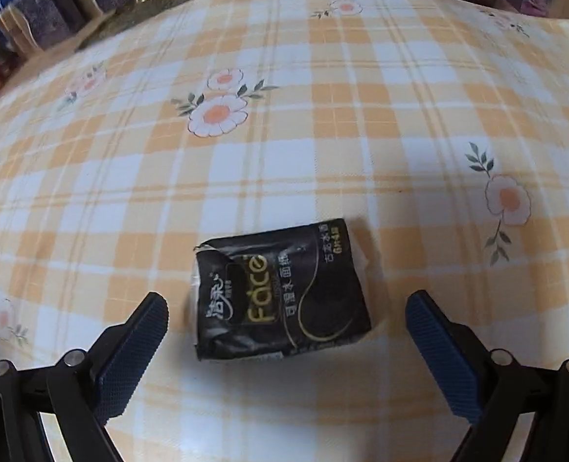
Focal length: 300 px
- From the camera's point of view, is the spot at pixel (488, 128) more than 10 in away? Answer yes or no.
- No
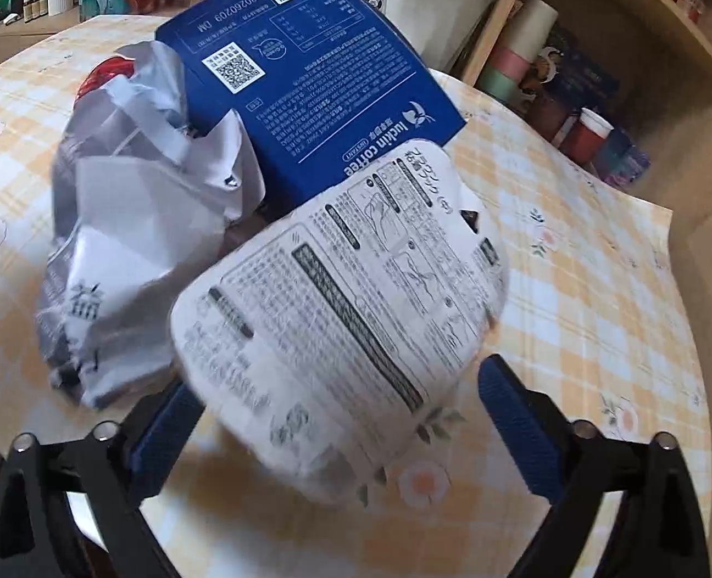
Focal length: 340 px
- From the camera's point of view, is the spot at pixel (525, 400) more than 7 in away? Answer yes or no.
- No
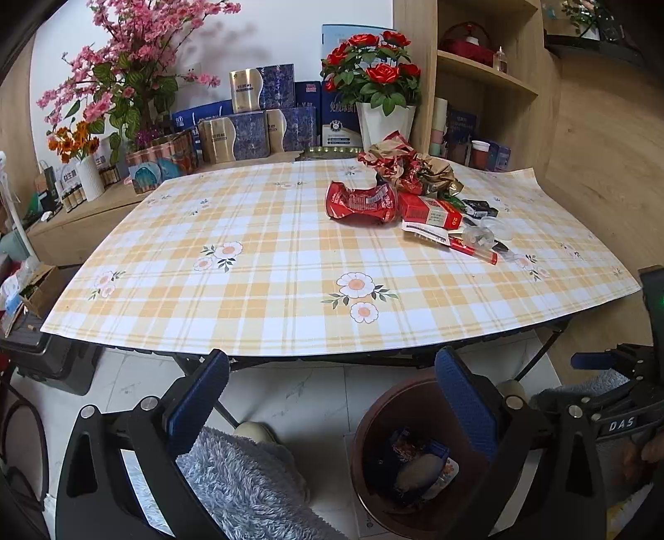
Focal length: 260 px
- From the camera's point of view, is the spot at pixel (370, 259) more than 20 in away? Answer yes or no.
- No
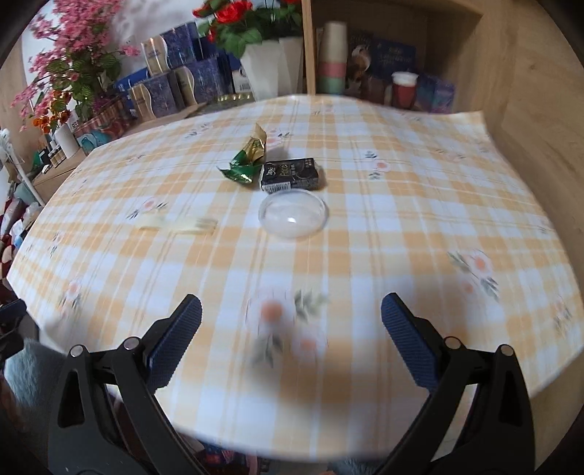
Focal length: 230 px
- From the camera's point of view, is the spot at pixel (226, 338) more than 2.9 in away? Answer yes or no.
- Yes
